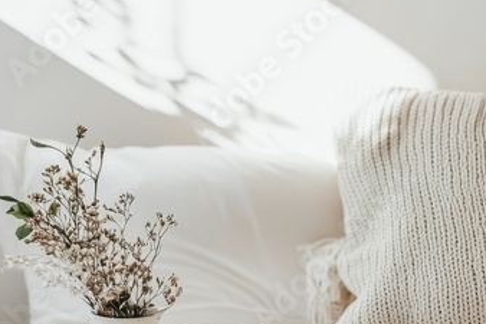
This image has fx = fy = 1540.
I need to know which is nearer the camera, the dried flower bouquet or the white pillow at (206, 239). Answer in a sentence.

Of the dried flower bouquet and the white pillow at (206, 239), the one in front from the camera's view is the dried flower bouquet.

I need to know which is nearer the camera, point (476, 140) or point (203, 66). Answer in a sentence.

Of point (476, 140) and point (203, 66), the one in front from the camera's view is point (476, 140).

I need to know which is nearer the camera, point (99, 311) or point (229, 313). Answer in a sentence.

Of point (99, 311) and point (229, 313), the one in front from the camera's view is point (99, 311).

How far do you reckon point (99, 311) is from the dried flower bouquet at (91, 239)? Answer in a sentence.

Measured in 3D, the distance from point (99, 311) to the dried flower bouquet at (91, 239) is 0.2 ft.

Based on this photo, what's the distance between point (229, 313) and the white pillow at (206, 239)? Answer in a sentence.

The estimated distance from the white pillow at (206, 239) to point (229, 313) is 0.3 ft.

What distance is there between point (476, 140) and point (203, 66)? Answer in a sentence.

The distance of point (476, 140) from point (203, 66) is about 1.5 ft.

